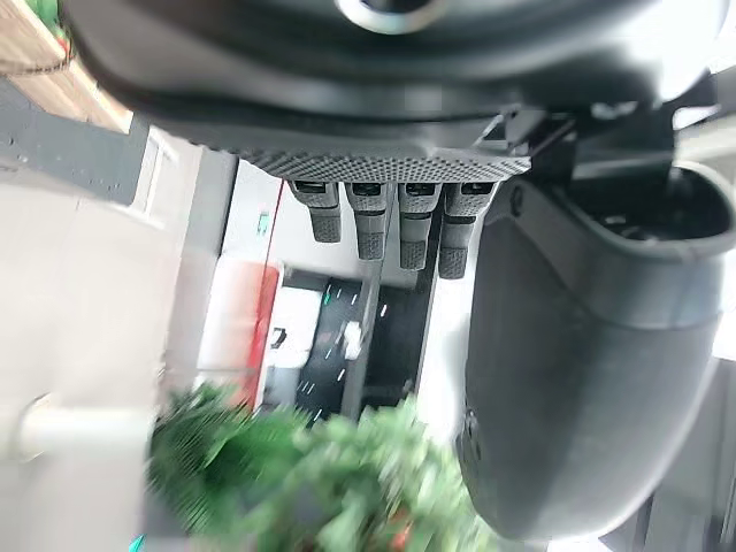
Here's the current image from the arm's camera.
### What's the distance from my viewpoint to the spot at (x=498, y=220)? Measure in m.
0.068 meters

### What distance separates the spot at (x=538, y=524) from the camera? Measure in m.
0.070 meters

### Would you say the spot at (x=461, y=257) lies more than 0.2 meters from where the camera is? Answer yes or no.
no

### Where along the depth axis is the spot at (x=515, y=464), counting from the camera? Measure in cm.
7.0 centimeters

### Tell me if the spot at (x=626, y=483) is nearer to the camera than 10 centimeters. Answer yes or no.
yes

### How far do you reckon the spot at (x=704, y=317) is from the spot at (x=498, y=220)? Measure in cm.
3.4 centimeters

